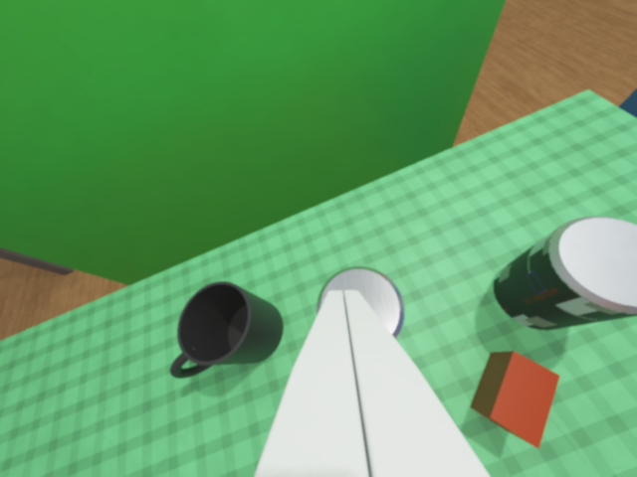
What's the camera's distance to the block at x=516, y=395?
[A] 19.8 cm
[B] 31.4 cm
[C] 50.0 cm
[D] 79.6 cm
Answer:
[A]
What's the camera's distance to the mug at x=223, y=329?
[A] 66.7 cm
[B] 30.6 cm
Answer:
[B]
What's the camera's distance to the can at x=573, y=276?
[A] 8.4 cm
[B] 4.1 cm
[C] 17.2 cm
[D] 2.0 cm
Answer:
[C]
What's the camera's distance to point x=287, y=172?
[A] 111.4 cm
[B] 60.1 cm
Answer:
[B]
